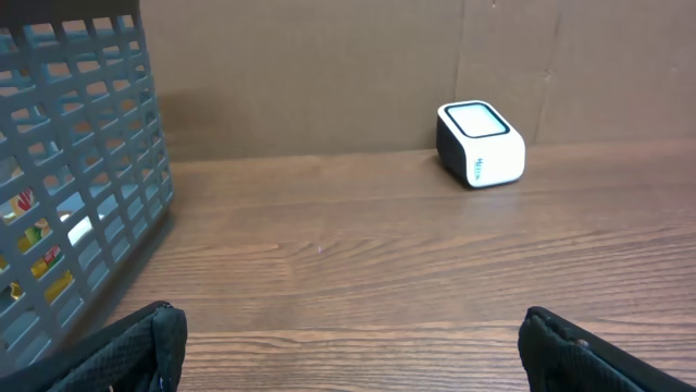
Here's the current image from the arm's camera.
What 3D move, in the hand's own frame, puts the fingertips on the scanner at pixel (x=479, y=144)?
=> right by 17.0 cm; down by 7.0 cm; forward by 37.7 cm
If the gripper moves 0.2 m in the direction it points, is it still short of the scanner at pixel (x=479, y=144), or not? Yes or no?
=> yes
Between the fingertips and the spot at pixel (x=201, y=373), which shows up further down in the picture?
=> the spot at pixel (x=201, y=373)
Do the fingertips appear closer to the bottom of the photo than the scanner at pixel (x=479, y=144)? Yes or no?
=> yes
